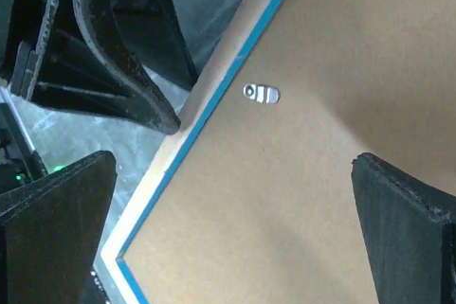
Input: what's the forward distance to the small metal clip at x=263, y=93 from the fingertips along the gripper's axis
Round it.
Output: About 0.06 m.
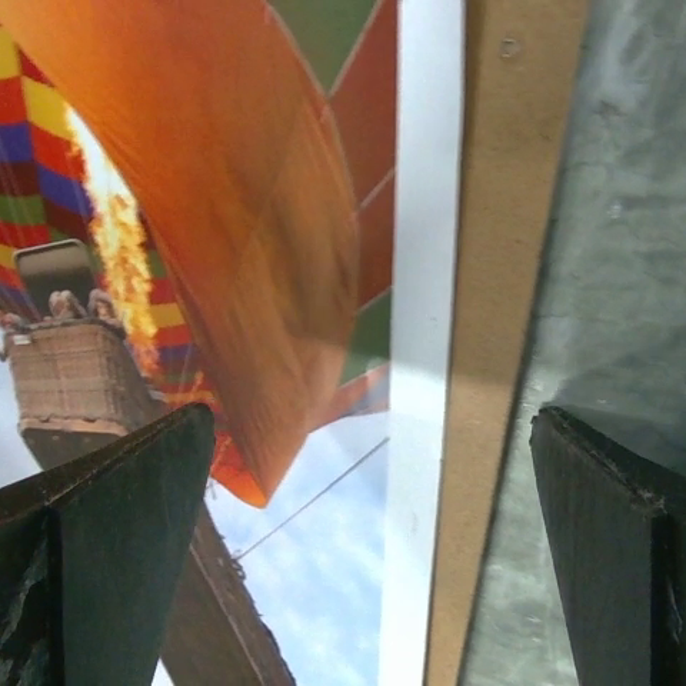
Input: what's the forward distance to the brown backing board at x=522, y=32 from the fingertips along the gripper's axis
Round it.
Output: About 0.04 m.
